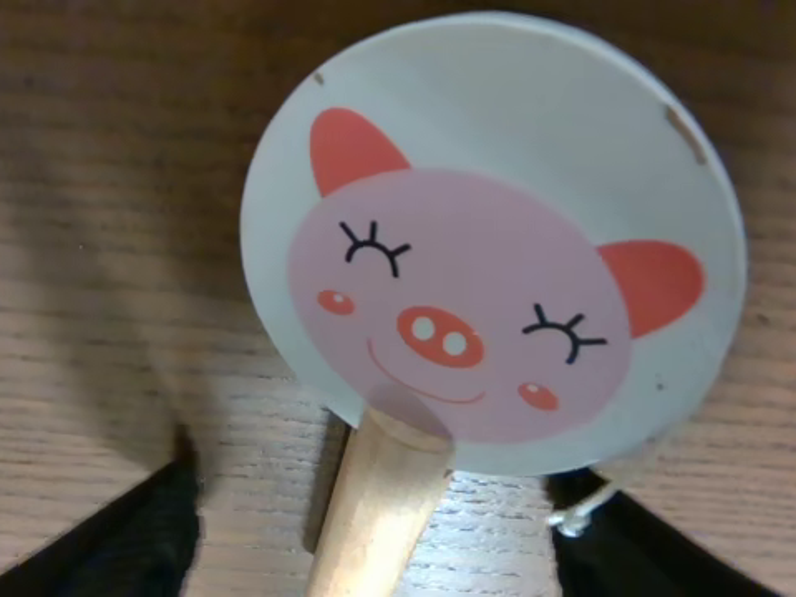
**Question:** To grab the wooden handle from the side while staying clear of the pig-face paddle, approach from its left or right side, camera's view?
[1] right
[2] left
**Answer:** 2

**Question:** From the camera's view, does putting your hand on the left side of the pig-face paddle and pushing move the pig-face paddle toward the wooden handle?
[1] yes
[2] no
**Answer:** 2

